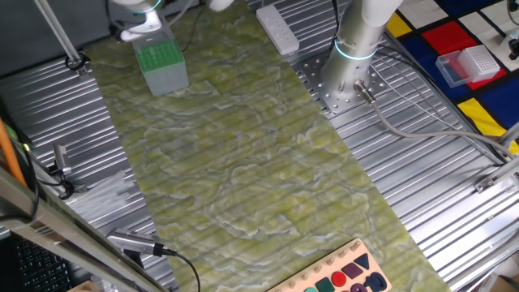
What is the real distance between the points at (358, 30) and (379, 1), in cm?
11.3
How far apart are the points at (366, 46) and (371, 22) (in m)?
0.091
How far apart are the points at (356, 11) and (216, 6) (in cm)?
42.8
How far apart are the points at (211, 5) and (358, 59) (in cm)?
53.9
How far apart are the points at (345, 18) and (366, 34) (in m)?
0.070
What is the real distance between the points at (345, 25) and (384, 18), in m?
0.104
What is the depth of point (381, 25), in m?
0.977
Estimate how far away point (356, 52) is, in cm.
105.4
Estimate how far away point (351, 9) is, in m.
0.970
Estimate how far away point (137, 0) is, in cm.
61.4
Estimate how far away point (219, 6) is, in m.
0.684
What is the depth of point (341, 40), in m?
1.056
